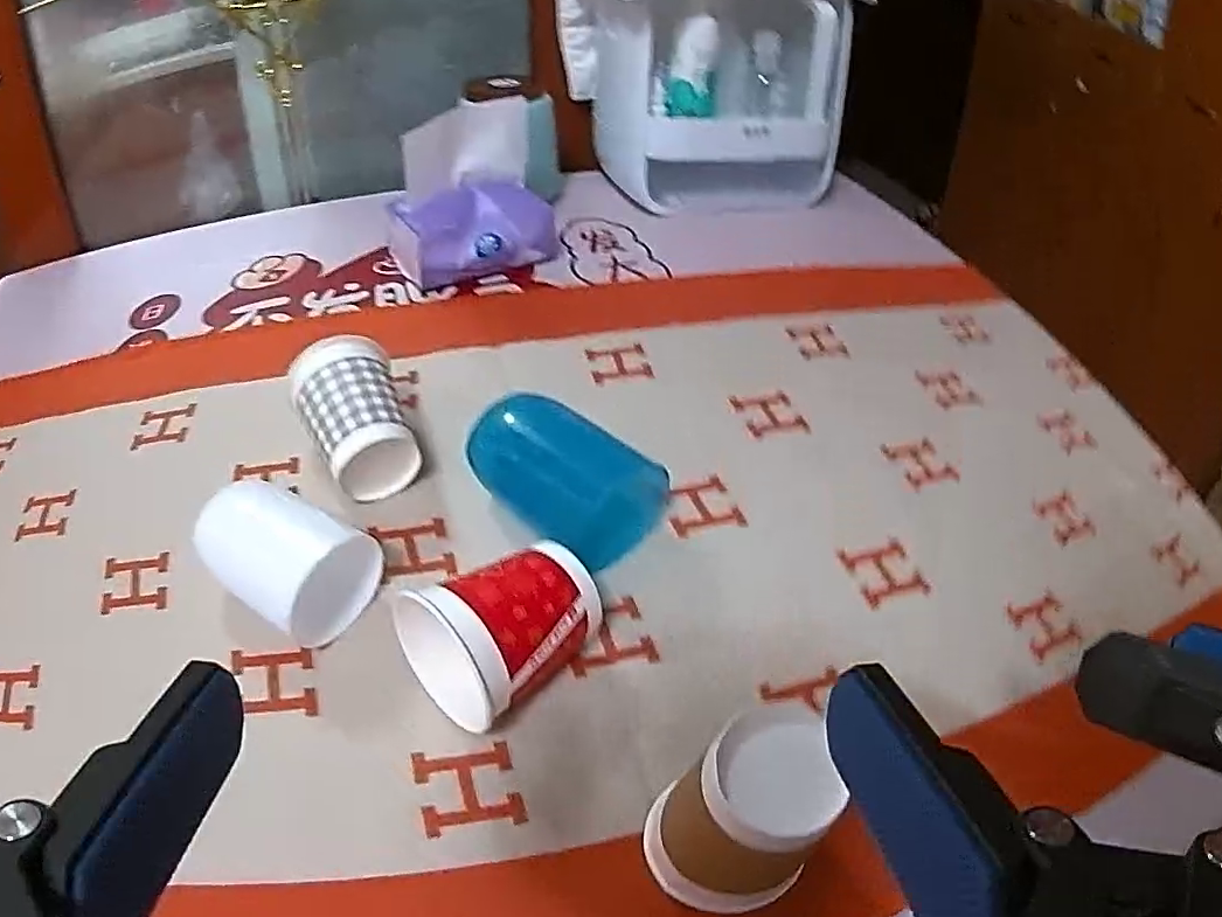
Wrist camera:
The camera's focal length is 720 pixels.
1. Suppose the purple tissue pack is pushed on its right side, camera view. Does it slide toward the white cup at x=285, y=561?
yes
2. If a line-scan sensor read this frame column by column starting from the left edge, which would it capture first, the brown paper cup at x=747, y=818 or the checked cup at x=355, y=415?
the checked cup
3. If a function returns true when its first argument is nearer the camera, does `check(the purple tissue pack, the checked cup at x=355, y=415)` return true?
no
4. Zoomed in at the bottom of this image and scrolling up, which of the red cup at x=501, y=631 or the purple tissue pack comes into view first?
the red cup
5. Which would leave more of the scene visible when the robot holds it up to its camera, the white cup at x=285, y=561 or the white storage box at x=717, y=88?
the white cup
6. To focus on the checked cup at x=355, y=415 instead of the purple tissue pack, should a photographer set the lens nearer or farther?
nearer
